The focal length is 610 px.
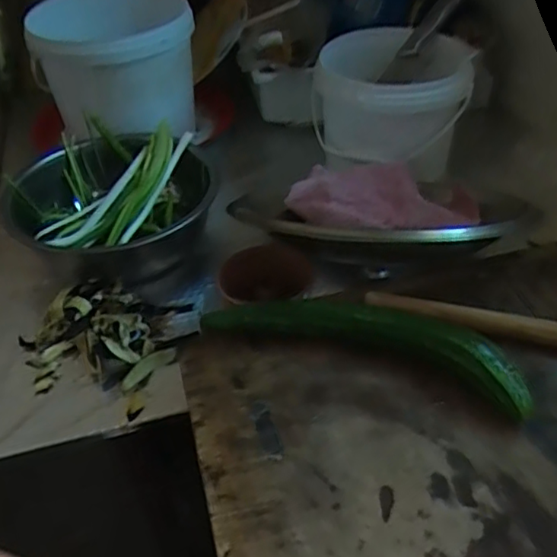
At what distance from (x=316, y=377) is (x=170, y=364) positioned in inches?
7.31

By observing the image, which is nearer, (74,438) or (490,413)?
(490,413)

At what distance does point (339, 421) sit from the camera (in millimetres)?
484

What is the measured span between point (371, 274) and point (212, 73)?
0.52 meters

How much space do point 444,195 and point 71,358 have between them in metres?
0.50

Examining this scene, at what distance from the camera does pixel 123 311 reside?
670 mm

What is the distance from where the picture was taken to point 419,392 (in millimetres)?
502

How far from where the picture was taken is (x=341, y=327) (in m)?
0.53

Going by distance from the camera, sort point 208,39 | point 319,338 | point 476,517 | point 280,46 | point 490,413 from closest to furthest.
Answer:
point 476,517 < point 490,413 < point 319,338 < point 280,46 < point 208,39

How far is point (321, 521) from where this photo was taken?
1.387ft

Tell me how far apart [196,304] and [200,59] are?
1.822ft

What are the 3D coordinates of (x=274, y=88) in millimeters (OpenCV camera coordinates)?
(-7, -304, 965)

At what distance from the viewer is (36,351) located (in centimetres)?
65.4

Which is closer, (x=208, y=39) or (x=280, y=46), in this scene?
(x=280, y=46)

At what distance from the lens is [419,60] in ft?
2.77

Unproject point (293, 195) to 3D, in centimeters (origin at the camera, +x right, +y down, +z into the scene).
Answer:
(1.8, -10.2, 73.9)

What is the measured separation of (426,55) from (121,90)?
45.2 centimetres

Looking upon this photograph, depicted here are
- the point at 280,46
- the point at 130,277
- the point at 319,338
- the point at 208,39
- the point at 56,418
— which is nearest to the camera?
the point at 319,338

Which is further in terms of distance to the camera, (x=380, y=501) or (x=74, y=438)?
(x=74, y=438)

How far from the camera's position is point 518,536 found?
0.41 metres

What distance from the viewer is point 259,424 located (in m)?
0.48

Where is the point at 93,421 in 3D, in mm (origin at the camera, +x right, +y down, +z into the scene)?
(-177, 137, 584)

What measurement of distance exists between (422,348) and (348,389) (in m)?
0.07
